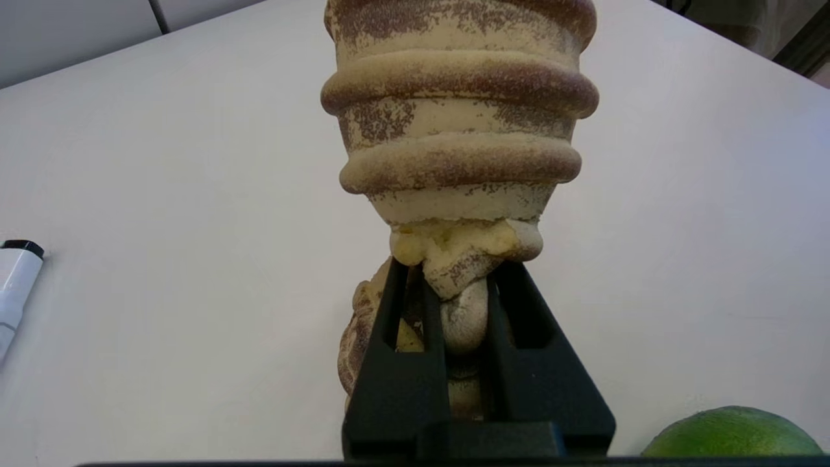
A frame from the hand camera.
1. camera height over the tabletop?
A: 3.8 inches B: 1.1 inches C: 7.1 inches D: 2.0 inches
C: 7.1 inches
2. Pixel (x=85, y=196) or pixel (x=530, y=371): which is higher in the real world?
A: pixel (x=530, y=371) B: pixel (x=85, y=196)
A: pixel (x=530, y=371)
